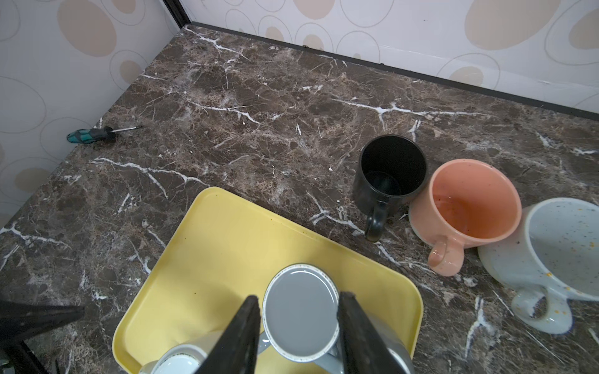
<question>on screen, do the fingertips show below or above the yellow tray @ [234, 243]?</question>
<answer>below</answer>
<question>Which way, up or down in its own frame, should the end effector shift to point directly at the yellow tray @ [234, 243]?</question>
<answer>down</answer>
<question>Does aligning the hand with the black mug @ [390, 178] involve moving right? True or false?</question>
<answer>true</answer>
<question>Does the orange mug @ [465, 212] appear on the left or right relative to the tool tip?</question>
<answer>right</answer>
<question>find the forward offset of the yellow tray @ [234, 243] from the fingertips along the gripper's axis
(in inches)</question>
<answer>~8.1 inches</answer>
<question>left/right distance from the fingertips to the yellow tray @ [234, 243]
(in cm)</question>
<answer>left 10.3 centimetres</answer>
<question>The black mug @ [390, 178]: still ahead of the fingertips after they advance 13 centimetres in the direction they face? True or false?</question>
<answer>true</answer>
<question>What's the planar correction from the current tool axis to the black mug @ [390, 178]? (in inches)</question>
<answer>right 6.0 inches / down 2.2 inches</answer>
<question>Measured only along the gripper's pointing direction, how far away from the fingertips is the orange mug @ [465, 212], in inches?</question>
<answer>~7.3 inches</answer>
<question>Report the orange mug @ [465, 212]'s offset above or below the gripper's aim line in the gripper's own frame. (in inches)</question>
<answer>down 3.1 inches</answer>
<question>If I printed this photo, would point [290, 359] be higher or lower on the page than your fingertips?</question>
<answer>lower</answer>
